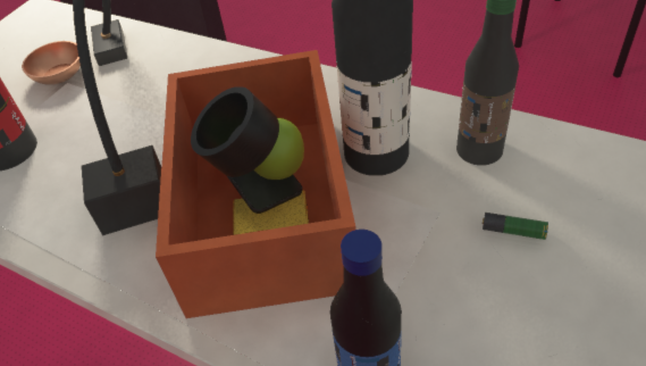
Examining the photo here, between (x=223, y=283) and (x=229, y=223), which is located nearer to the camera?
(x=223, y=283)

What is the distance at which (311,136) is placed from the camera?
33.80 inches

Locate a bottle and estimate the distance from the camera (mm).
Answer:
[366,325], 482 mm

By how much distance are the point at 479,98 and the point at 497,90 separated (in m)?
0.023

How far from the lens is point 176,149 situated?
28.04 inches

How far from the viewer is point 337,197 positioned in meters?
0.623

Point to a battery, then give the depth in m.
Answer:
[516, 225], 0.707 m

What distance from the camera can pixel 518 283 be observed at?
677 mm

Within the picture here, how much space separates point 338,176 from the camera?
643mm

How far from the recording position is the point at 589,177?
2.528 ft

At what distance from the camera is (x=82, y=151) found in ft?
2.903

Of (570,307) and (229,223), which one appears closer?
(570,307)

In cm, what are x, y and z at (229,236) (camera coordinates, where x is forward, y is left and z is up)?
(60.0, 9.3, -5.4)

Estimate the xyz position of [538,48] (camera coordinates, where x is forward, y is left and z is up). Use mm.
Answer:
(2441, -848, 531)

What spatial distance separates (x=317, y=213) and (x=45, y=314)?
1367mm

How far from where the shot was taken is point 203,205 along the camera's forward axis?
0.789 m

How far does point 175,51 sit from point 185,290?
538 millimetres

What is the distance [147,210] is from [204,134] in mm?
137
